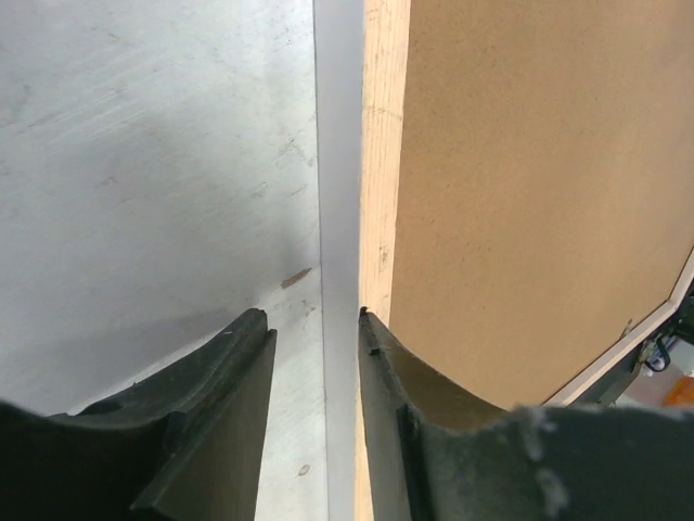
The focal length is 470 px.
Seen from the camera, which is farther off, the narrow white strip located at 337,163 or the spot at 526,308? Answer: The spot at 526,308.
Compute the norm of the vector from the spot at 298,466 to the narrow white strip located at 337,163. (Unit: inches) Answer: 5.7 inches.
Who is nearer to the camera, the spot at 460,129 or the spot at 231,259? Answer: The spot at 231,259.
